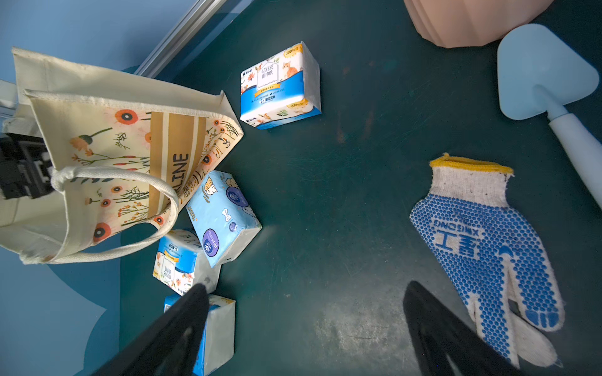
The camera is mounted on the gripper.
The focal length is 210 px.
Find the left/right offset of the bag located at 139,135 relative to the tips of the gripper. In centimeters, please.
left 26.0 centimeters
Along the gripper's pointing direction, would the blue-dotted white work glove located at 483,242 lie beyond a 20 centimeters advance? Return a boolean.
false
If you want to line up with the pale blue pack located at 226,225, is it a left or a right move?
left
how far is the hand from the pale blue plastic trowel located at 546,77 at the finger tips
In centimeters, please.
32.5 centimeters
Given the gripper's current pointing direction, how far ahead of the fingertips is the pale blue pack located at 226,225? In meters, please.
0.231 meters
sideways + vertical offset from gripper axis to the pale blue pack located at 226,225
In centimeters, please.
left 13.1 centimeters and down 14.2 centimeters
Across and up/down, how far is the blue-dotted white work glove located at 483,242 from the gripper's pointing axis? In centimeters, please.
right 19.8 centimeters and down 7.1 centimeters
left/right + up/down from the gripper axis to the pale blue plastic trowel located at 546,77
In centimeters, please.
right 25.7 centimeters and up 7.8 centimeters
